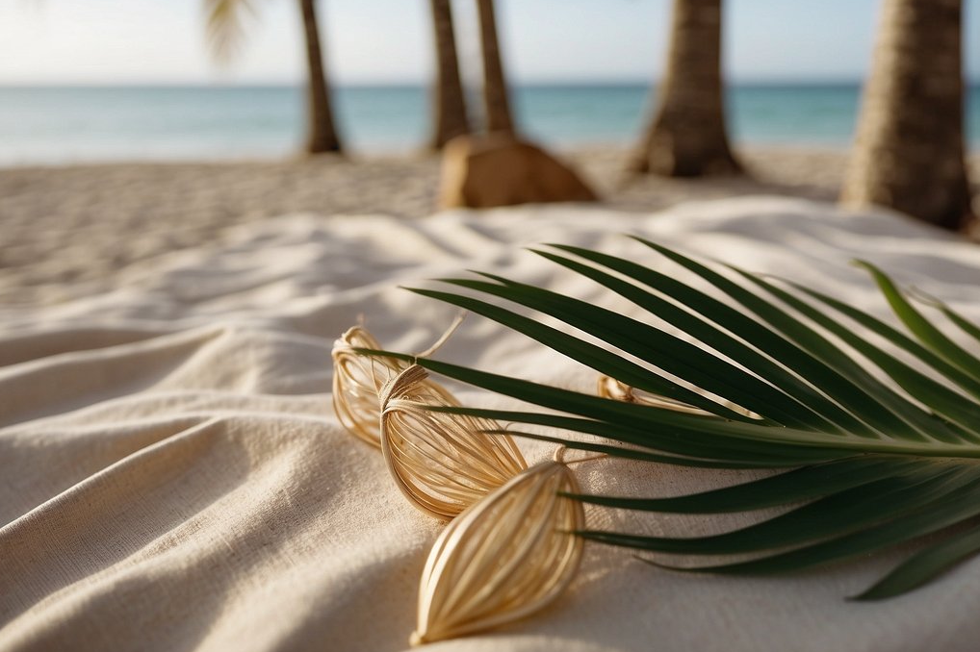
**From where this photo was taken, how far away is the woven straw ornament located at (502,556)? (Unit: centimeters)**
45.5 cm.

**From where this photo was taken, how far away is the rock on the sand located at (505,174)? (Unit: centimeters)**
260.4 cm.

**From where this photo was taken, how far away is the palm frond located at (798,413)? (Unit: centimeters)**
52.0 cm.

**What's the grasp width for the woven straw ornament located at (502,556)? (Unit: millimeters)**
65 mm.

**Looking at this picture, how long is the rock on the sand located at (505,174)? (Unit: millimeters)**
472 mm.

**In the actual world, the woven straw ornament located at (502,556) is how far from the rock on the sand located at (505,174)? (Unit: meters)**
2.187 m.

